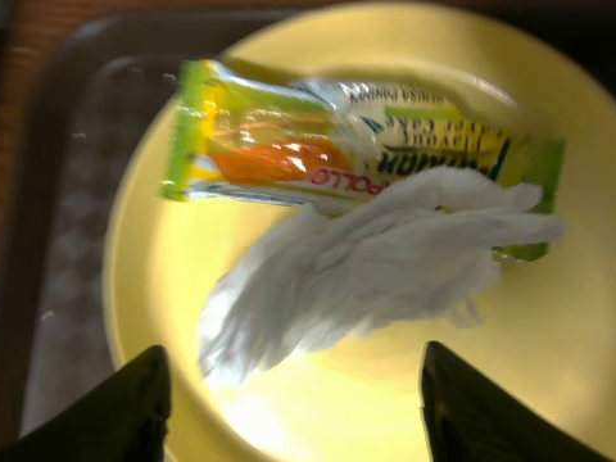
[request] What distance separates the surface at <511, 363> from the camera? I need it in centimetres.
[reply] 14.7 centimetres
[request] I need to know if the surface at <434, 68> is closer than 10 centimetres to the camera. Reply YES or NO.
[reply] NO
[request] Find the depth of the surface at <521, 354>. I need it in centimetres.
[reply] 14.7 centimetres
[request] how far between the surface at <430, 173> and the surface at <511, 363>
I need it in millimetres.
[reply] 72 millimetres
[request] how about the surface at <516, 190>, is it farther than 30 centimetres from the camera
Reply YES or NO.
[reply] NO
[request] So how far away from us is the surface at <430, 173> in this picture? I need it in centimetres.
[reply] 13.7 centimetres
